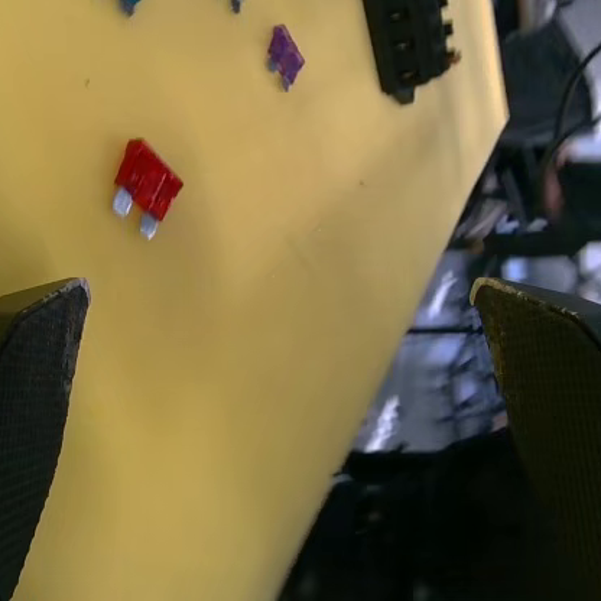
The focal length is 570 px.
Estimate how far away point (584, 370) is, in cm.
7.0
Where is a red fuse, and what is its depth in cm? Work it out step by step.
Pixel: (146, 182)
Endpoints: (124, 216), (159, 157)
Apparent span = √((159 − 124)² + (216 − 157)²) = 69 px
Real span ≈ 1.7 cm
Depth = focal length × real span / apparent span = 570 × 1.7 / 69 = 14.0 cm
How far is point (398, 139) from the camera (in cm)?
31.2
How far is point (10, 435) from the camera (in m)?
0.069
